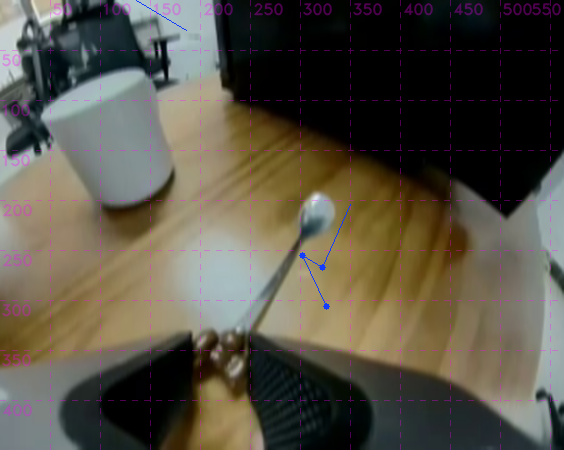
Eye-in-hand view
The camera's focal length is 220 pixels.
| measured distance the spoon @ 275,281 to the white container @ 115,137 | 139 millimetres. |
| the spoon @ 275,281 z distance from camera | 133 millimetres. |
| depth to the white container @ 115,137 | 106 millimetres. |
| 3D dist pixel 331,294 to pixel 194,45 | 2928 millimetres. |
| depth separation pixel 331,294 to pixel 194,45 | 1801 millimetres. |
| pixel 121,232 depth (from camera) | 136 millimetres. |
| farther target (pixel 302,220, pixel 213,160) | Pixel 213,160. |
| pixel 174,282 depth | 121 millimetres. |
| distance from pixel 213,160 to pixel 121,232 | 109 millimetres. |
